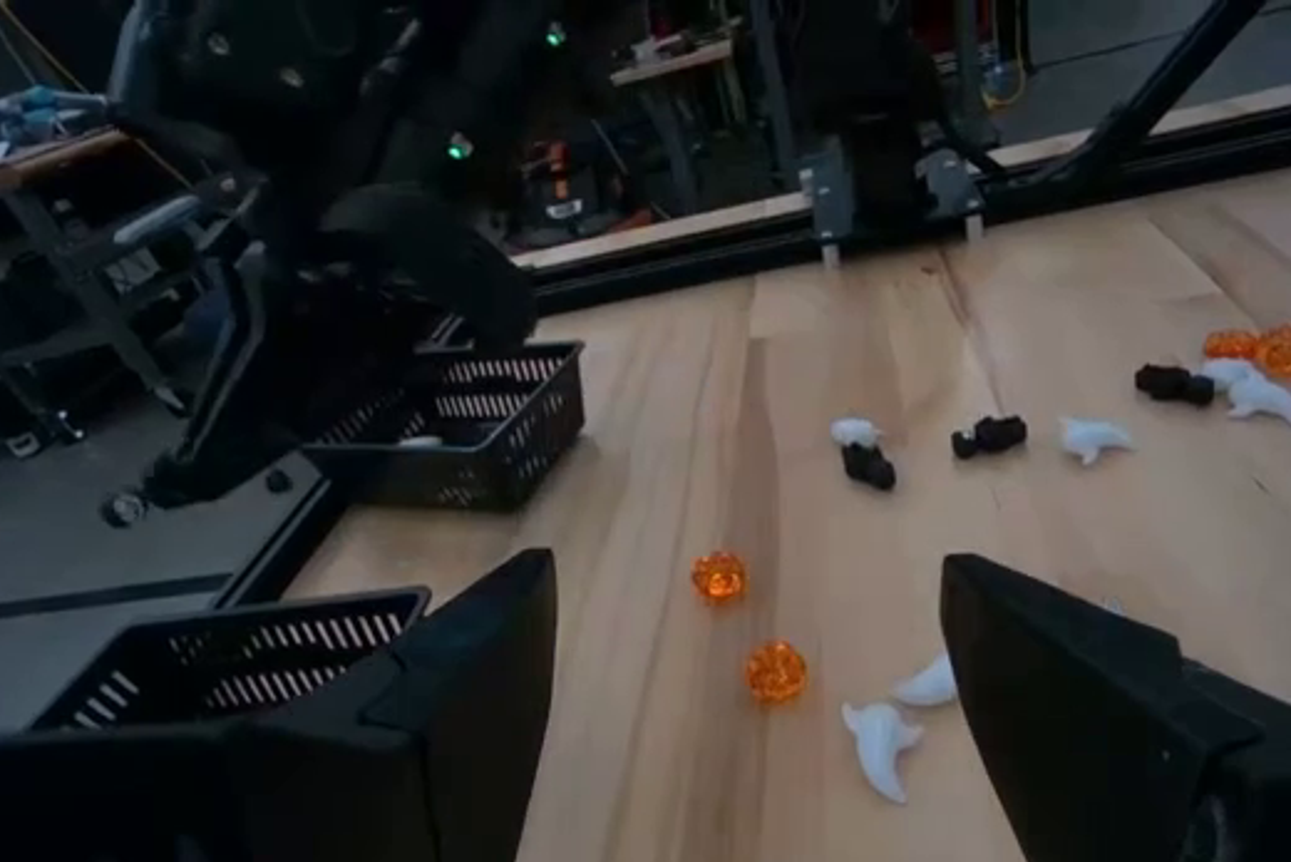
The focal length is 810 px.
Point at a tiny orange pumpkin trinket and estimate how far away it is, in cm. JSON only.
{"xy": [773, 671], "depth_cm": 30.2}
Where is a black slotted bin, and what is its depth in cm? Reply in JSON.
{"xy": [470, 473], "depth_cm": 42.6}
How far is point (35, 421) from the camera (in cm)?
326.0
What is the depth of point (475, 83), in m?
0.26
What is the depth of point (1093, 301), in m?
0.48
